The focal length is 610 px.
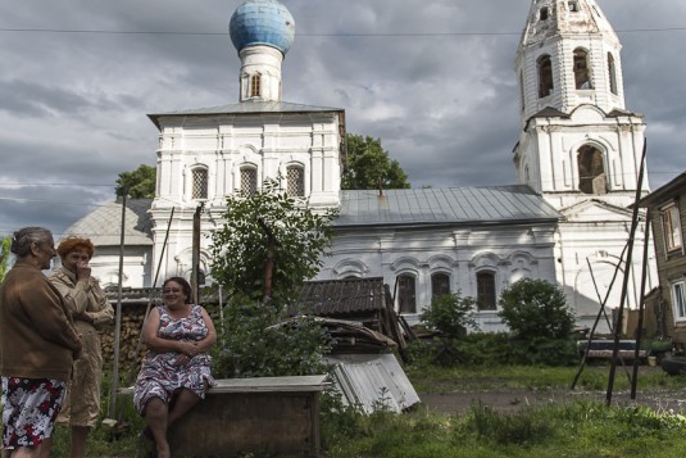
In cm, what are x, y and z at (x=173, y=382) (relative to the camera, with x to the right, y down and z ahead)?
(-135, 123, 482)

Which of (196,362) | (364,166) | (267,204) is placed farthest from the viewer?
(364,166)

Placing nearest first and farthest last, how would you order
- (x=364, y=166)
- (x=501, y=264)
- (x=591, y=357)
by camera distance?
(x=591, y=357), (x=501, y=264), (x=364, y=166)

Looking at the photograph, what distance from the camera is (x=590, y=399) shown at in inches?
357

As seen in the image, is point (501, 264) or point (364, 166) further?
point (364, 166)

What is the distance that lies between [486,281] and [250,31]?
14.7 meters

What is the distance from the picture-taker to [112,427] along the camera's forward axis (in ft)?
18.5

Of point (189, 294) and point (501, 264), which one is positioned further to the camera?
point (501, 264)

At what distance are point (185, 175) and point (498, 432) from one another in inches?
778

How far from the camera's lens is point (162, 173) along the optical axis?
2320 cm

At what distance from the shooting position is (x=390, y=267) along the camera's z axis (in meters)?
22.1

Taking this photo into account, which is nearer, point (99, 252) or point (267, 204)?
point (267, 204)

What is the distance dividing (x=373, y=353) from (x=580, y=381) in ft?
17.3

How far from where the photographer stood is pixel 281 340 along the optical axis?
610cm

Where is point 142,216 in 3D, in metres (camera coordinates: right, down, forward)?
(-8.11, -0.52, 24.29)

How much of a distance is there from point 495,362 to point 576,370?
270 cm

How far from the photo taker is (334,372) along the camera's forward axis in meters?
6.94

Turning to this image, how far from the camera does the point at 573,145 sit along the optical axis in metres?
23.9

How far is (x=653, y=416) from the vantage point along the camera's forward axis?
5982 millimetres

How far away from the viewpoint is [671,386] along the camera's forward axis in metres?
10.6

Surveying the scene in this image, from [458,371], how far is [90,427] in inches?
480

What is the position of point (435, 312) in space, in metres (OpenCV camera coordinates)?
(2.66, 2.41, 17.75)

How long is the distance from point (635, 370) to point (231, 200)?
562cm
